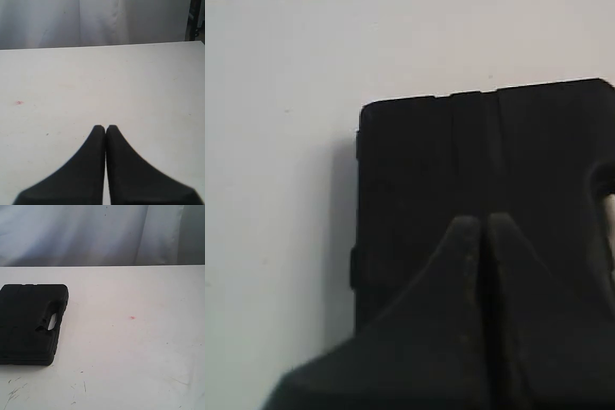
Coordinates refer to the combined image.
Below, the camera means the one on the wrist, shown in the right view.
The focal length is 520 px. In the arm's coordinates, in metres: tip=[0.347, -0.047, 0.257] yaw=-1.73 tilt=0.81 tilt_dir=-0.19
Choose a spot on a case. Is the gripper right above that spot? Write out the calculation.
Case: pixel (502, 164)
Where the gripper would land: (468, 352)
Gap right in the image ~ 0.023 m
Gap up in the image ~ 0.127 m
Image right, in the arm's axes = (cos(yaw), sin(yaw)) = (cos(-1.73), sin(-1.73)) = (-0.159, -0.987)
Image up, in the arm's axes = (-sin(yaw), cos(yaw)) = (0.987, -0.159)
Move = gap right * image right + gap up * image up = 0.023 * (-0.159, -0.987) + 0.127 * (0.987, -0.159) = (0.122, -0.043) m
New position = tip + move = (0.347, -0.047) + (0.122, -0.043) = (0.469, -0.090) m
Length of the move = sqrt(0.122**2 + (-0.043)**2) = 0.129 m
Lined up (within 0.02 m)? 0.129 >= 0.02, so no
